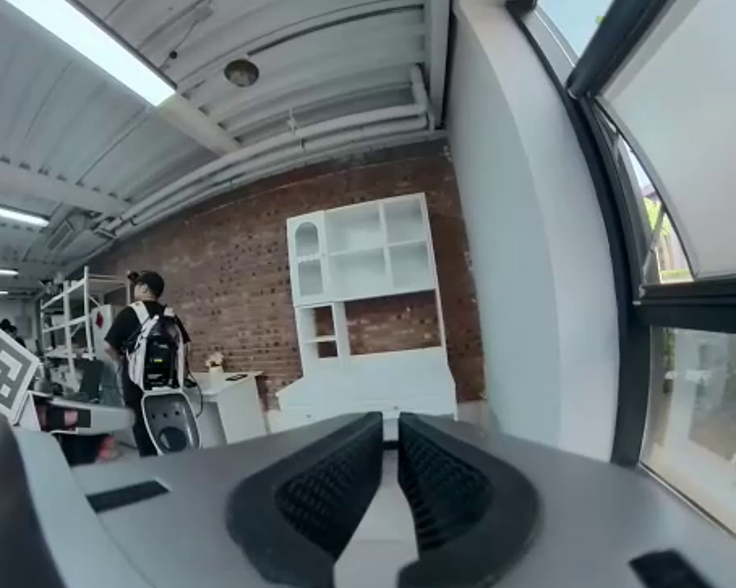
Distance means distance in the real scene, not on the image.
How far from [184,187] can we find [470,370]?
3088mm

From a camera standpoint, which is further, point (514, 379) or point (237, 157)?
point (237, 157)

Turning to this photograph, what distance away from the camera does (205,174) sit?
5.990ft

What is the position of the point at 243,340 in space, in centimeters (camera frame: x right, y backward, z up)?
(-114.2, -213.2, -42.5)

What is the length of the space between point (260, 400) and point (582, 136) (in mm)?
2647

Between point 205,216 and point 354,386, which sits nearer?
point 354,386

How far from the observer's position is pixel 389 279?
156.3 centimetres

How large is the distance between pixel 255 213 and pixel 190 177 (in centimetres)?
68.0

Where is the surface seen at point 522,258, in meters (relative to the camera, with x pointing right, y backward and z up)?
(0.597, -0.839, 0.142)

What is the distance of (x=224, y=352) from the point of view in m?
2.181

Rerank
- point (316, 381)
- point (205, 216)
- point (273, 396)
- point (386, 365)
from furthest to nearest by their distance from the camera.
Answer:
1. point (205, 216)
2. point (273, 396)
3. point (386, 365)
4. point (316, 381)

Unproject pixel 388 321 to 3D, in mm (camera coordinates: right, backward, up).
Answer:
(154, -1867, -212)

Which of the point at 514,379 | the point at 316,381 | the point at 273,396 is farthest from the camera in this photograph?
the point at 273,396

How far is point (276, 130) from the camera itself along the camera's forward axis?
6.373ft

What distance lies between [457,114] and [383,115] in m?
0.505

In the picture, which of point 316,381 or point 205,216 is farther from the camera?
point 205,216

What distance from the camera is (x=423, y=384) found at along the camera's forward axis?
1.188 metres

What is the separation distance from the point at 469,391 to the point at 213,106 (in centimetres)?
304.7

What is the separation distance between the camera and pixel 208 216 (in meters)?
2.281

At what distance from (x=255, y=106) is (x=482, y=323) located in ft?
8.112

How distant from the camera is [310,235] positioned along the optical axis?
171.6 centimetres

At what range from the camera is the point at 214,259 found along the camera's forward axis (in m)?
2.233

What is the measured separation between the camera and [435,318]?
1.792 m
